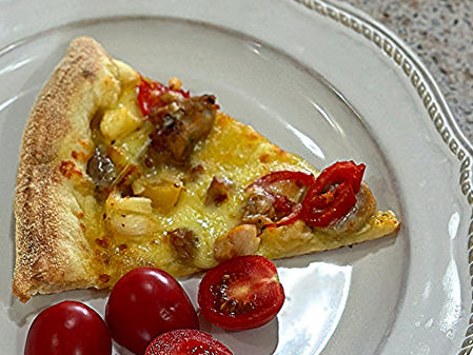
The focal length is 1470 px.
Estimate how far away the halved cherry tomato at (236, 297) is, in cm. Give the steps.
Opposite edges: (197, 294), (284, 294)
Actual span: about 4.7 cm
Span in pixels = 284 - 197 = 87 px
Depth = focal length * actual span / span in pixels = 1470 * 4.7 / 87 = 79.4 cm
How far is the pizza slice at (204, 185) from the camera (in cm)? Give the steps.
Opposite edges: (11, 276), (397, 220)
Actual span: about 22.5 cm
Span in pixels = sqrt((397 - 11)^2 + (276 - 220)^2) = 390 px
Depth = focal length * actual span / span in pixels = 1470 * 22.5 / 390 = 84.8 cm
